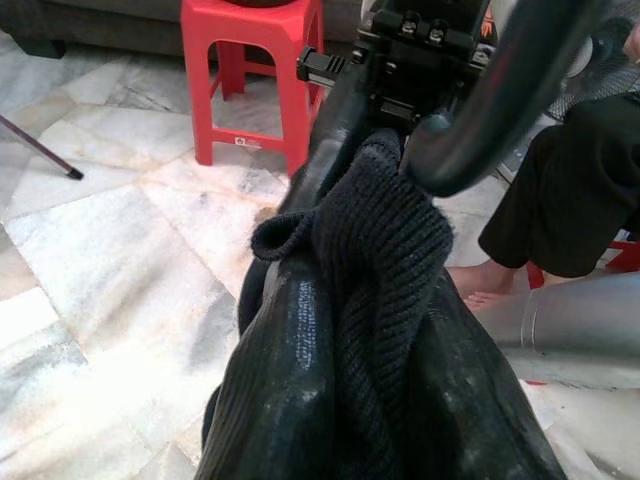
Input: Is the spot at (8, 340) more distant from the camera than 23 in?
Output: Yes.
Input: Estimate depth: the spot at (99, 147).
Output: 114 cm.
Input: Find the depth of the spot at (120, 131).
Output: 118 cm.
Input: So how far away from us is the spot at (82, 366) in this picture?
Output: 81 cm.
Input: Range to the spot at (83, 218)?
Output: 100 cm.
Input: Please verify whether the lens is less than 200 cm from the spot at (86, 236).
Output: Yes.
